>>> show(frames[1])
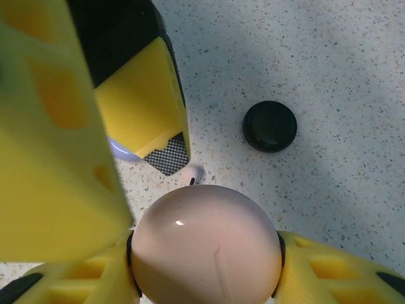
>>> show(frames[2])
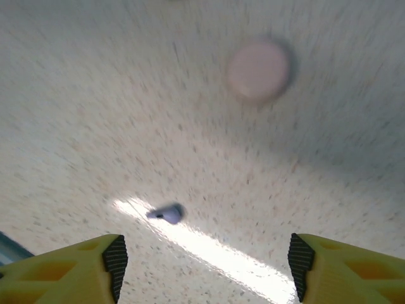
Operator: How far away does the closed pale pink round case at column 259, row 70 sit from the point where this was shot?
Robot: about 18.9 cm
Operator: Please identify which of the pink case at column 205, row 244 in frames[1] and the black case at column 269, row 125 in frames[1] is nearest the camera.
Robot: the pink case
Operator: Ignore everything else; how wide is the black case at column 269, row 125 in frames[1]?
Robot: about 4.8 cm
